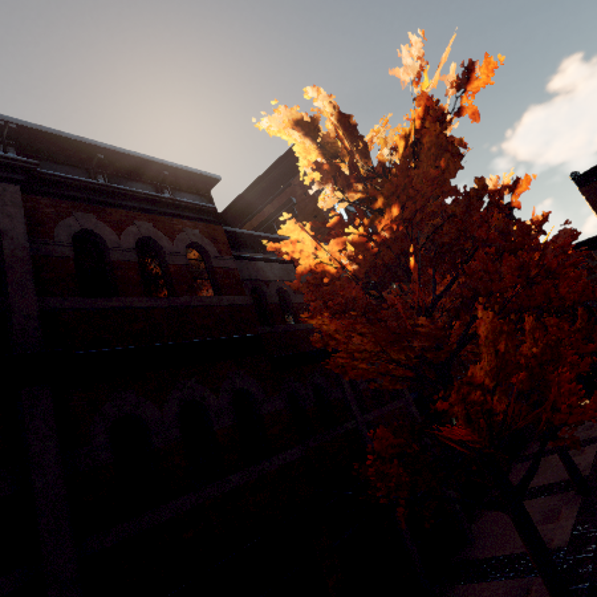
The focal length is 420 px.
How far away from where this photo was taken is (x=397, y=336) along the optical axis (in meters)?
6.50

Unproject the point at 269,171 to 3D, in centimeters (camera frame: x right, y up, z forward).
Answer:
(-124, 561, 1823)

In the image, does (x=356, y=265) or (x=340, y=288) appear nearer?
(x=340, y=288)

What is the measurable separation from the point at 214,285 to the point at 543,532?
1062cm

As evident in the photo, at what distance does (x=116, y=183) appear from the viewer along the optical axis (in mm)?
7139

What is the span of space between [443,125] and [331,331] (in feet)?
13.6

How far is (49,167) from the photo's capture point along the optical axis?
20.8 feet

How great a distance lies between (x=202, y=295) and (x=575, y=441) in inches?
253

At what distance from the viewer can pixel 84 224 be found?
633cm

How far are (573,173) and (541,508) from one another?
31.5 meters

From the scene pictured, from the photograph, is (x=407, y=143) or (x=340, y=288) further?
(x=407, y=143)

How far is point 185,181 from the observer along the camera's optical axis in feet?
27.3

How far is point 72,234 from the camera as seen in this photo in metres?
6.14

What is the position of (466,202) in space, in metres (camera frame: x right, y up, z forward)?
(3.20, 1.85, 7.92)

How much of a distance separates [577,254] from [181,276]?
6.73 meters

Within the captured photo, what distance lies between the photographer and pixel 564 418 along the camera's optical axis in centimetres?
641

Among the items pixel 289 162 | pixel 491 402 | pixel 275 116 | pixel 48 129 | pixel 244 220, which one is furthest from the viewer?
pixel 244 220

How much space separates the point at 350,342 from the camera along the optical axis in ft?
22.8

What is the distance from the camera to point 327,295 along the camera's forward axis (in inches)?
265

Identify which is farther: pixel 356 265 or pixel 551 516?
pixel 551 516

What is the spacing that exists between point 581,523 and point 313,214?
12.7 metres

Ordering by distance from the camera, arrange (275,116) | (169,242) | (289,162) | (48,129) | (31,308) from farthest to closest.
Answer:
(289,162) → (275,116) → (169,242) → (48,129) → (31,308)

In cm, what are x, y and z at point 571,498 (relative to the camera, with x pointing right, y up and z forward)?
(796, -576, 1283)
